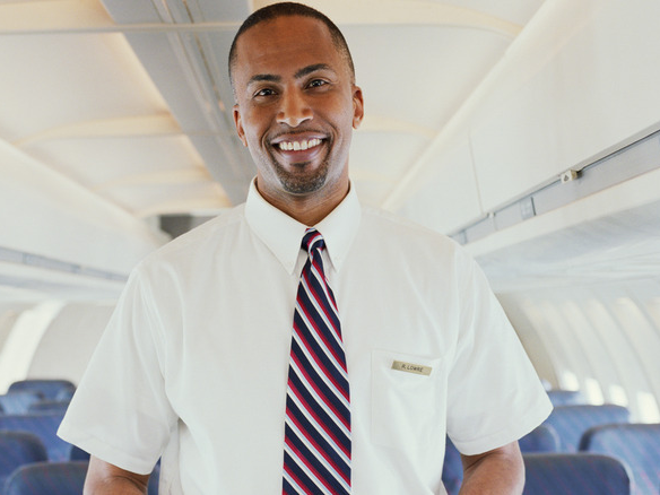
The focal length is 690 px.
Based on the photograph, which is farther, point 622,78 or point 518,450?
point 622,78

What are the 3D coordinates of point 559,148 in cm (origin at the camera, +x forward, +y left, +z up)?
(285, -93, 40)

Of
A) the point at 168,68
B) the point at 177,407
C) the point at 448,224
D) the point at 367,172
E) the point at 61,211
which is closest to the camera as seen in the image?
the point at 177,407

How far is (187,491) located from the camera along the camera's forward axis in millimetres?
1469

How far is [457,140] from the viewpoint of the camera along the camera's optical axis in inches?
186

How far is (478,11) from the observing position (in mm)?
3587

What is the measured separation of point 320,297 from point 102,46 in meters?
3.26

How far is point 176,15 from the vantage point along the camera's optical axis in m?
3.12

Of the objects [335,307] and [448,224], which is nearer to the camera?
[335,307]

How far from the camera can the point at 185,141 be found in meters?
6.86

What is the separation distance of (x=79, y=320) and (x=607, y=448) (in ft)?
41.4

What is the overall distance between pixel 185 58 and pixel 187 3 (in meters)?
0.74

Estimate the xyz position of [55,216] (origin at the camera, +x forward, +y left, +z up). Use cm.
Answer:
(638, 258, 29)

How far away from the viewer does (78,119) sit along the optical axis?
17.9ft

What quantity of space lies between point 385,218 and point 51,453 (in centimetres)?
554

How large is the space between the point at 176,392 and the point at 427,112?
424 cm

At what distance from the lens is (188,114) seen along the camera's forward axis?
16.0 feet

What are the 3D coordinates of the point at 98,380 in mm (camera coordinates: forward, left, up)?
(1485, 504, -290)

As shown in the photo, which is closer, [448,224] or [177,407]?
[177,407]

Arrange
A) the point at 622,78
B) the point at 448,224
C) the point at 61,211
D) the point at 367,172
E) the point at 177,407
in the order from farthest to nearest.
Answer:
the point at 367,172, the point at 61,211, the point at 448,224, the point at 622,78, the point at 177,407

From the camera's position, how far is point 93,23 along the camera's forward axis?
334cm

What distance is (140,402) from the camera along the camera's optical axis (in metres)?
1.48

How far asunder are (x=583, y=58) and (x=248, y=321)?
1.72m
